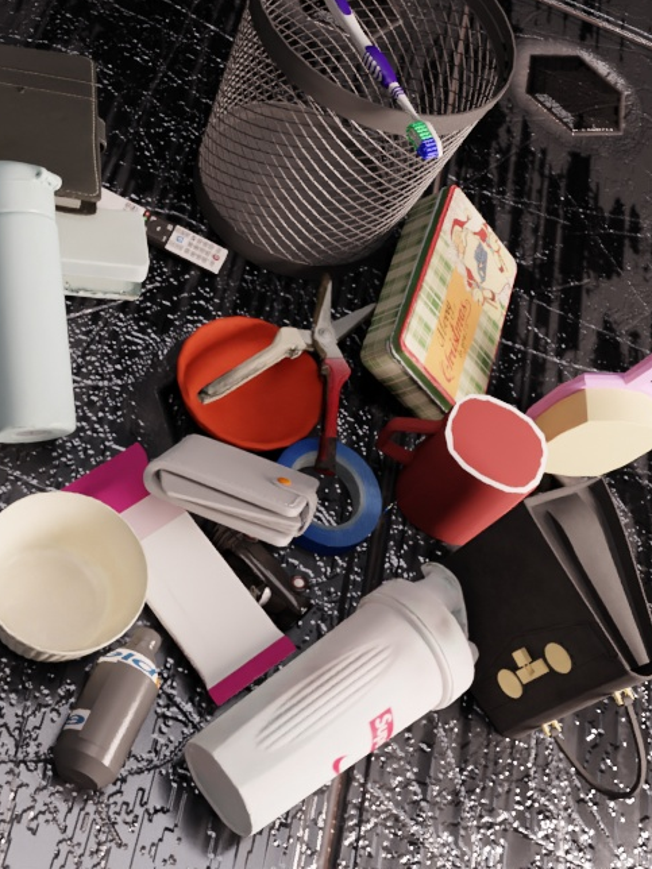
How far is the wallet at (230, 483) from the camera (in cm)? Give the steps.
Opposite edges: (150, 460), (310, 523)
Actual span parallel to the image plane ≈ 12.4 cm
Span in pixels = √((310 − 150)² + (523 − 460)²) = 172 px
Focal length ≈ 1240 px
Depth = focal length × actual span ÷ span in pixels = 1240 × 12.4 ÷ 172 = 89.4 cm
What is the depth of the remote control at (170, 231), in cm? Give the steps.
Opposite edges: (98, 200), (224, 263)
Actual span parallel to the image plane ≈ 12.0 cm
Span in pixels = √((224 − 98)² + (263 − 200)²) = 141 px
Depth = focal length × actual span ÷ span in pixels = 1240 × 12.0 ÷ 141 = 105.5 cm
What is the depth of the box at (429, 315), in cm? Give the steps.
Opposite edges: (477, 209), (410, 410)
Actual span parallel to the image plane ≈ 18.2 cm
Span in pixels = √((477 − 410)² + (410 − 209)²) = 212 px
Depth = focal length × actual span ÷ span in pixels = 1240 × 18.2 ÷ 212 = 106.5 cm
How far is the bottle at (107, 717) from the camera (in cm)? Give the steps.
Opposite edges: (150, 626), (74, 783)
Actual span parallel to the image plane ≈ 11.5 cm
Span in pixels = √((150 − 74)² + (783 − 626)²) = 174 px
Depth = focal length × actual span ÷ span in pixels = 1240 × 11.5 ÷ 174 = 82.0 cm
